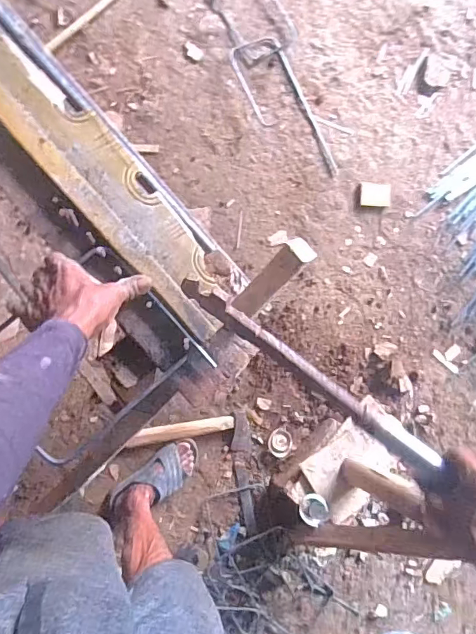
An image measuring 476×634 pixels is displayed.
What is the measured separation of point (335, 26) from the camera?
1420mm

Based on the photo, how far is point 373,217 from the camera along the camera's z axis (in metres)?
1.45

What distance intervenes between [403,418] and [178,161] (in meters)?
1.04

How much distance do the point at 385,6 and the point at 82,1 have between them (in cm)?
91.6

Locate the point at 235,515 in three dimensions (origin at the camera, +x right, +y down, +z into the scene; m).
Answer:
(-0.008, 0.586, 1.376)

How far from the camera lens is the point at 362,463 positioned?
1.24 metres

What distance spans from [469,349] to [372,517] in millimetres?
626

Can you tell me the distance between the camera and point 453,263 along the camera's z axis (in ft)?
4.97

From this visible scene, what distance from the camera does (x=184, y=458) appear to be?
1.33m

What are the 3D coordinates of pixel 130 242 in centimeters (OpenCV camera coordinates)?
(-12.8, -8.9, 55.3)

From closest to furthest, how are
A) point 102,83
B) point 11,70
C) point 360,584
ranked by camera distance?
point 11,70
point 102,83
point 360,584

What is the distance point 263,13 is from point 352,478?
53.92 inches

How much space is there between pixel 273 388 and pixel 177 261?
89.2cm

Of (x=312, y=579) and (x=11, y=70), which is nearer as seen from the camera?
(x=11, y=70)

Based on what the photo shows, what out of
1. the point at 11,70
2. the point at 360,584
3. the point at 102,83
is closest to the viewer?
the point at 11,70

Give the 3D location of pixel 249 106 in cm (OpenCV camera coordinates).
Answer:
(3.3, -61.8, 136.8)

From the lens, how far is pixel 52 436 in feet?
4.13

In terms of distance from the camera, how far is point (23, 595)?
56.3 cm

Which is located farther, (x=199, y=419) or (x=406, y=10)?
(x=406, y=10)

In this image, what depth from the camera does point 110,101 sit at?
1.32 meters

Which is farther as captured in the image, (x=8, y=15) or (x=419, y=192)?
(x=419, y=192)

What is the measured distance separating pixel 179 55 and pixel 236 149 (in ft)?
1.03

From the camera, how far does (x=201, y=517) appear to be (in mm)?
1366
